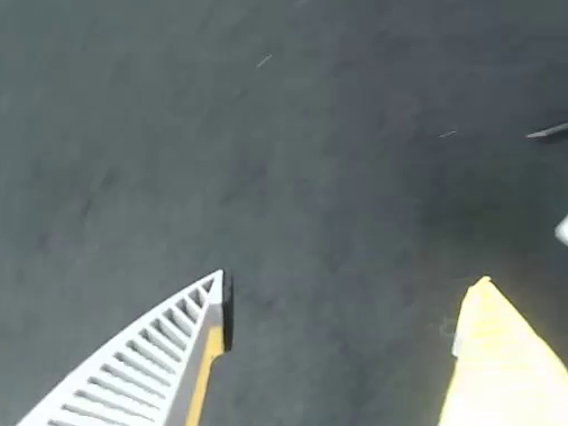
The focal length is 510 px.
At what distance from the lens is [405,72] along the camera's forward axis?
198mm

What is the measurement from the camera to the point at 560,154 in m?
0.19

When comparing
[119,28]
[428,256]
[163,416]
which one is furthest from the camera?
[119,28]

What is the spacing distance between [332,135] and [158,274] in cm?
9.5

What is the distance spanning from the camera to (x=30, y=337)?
23.4 centimetres

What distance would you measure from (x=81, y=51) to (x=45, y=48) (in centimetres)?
1.9

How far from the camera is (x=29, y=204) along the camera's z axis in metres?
0.23

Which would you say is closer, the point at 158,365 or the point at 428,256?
the point at 158,365

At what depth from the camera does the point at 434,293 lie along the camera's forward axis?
0.20 m

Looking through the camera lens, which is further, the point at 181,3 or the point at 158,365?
the point at 181,3

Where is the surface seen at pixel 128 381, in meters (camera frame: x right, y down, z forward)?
(-0.028, 0.030, 0.091)

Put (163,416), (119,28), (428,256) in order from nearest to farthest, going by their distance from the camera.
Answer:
1. (163,416)
2. (428,256)
3. (119,28)

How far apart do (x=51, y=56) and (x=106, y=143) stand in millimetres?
49

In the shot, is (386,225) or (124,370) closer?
(124,370)

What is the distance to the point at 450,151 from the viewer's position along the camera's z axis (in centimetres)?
19.6

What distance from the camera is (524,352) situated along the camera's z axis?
100 millimetres

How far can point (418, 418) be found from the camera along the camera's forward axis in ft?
0.66

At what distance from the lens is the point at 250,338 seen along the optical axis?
0.700 feet

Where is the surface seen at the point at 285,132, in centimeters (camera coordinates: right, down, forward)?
(0.1, -3.3, 20.7)

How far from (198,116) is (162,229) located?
5.1 cm

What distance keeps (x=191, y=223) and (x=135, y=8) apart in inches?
3.80

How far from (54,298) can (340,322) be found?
0.429 feet

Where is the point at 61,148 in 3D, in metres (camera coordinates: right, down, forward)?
(-0.102, -0.029, 0.228)
